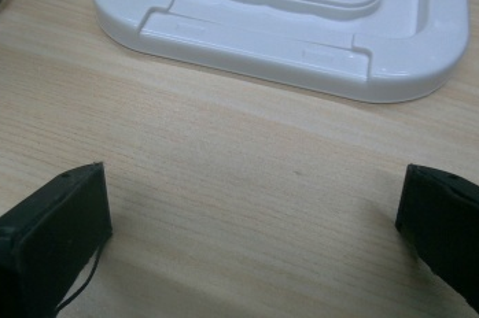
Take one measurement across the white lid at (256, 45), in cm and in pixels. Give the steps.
Physical span: about 14.0 cm
Opposite edges: (125, 45), (465, 45)
Apparent span = 465 - 125 = 340 px
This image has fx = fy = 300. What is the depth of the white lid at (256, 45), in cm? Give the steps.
Distance = focal length * physical span / apparent span = 300 * 14.0 / 340 = 12.4 cm
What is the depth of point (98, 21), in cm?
14.2
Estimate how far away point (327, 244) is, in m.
0.093
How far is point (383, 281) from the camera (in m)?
0.088
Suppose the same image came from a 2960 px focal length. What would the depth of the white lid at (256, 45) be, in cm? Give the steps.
Distance = focal length * physical span / apparent span = 2960 * 14.0 / 340 = 121.9 cm
